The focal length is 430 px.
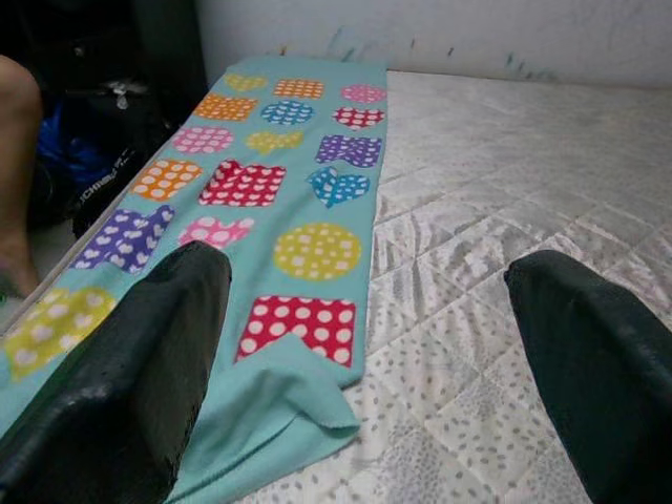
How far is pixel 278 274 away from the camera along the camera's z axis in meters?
0.618

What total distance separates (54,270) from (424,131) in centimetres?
81.4

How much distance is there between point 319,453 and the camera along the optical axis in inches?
16.60

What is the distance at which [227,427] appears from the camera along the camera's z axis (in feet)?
1.335

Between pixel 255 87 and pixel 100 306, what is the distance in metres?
0.820

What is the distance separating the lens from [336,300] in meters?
0.583

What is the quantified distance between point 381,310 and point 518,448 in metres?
0.227

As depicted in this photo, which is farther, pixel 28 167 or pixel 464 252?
pixel 28 167

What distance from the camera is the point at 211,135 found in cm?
94.4

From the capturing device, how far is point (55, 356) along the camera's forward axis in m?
0.493

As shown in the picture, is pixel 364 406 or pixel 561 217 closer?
pixel 364 406

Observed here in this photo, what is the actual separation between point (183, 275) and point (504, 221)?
29.66 inches

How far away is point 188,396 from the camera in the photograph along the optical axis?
74mm

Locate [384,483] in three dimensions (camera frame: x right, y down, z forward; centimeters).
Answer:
(4.5, 22.8, 40.7)

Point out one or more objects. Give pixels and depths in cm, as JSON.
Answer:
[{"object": "blanket", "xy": [264, 189], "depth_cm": 79.2}]

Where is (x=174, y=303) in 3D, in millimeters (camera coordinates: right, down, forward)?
(-27, 9, 69)

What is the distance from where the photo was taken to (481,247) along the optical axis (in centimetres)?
69.6

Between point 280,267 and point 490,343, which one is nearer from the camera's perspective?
point 490,343
